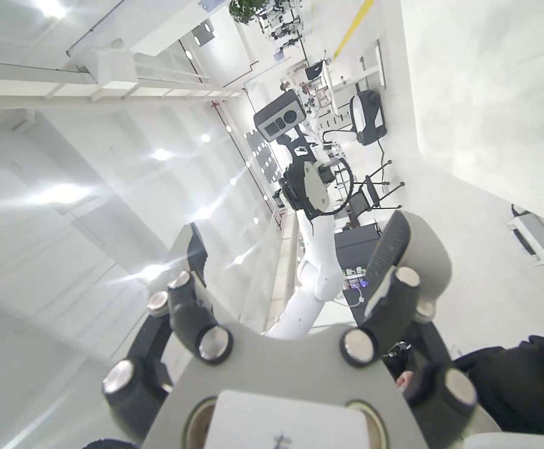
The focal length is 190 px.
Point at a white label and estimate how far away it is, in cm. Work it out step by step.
Pixel: (246, 420)
Opposite edges: (212, 419), (365, 419)
Apparent size = 365 − 212 = 153 px
Physical size ≈ 3.6 cm
Distance from the camera = focal length × physical size / apparent size = 190 × 3.6 / 153 = 4.5 cm
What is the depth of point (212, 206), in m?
6.042
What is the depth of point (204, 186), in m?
5.995
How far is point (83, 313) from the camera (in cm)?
333.5
